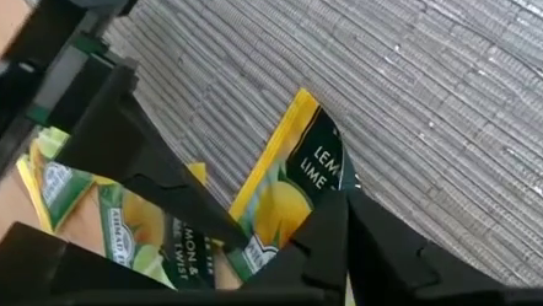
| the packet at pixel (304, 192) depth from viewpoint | 5.5 inches |
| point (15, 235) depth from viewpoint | 6.0 inches |
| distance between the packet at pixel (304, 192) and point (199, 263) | 2.5 inches |
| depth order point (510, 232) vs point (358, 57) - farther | point (358, 57) |
